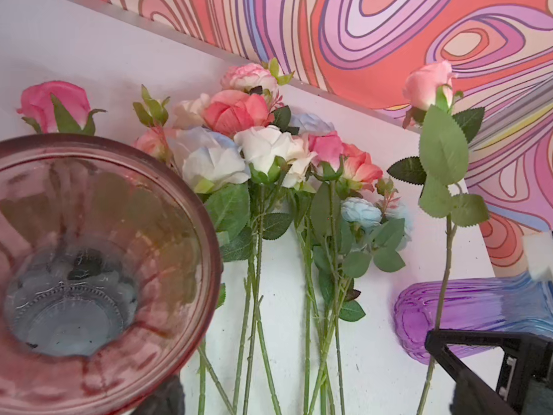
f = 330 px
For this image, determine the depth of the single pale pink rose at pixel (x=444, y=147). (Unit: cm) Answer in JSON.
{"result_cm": 27.7}
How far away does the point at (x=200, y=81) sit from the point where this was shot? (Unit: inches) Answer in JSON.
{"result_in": 18.3}
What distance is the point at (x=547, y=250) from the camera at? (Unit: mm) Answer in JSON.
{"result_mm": 217}
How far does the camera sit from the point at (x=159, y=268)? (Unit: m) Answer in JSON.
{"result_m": 0.168}
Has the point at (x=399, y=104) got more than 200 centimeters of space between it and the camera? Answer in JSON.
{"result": false}
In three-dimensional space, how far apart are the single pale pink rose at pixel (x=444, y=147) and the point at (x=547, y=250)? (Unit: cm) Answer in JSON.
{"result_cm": 10.9}
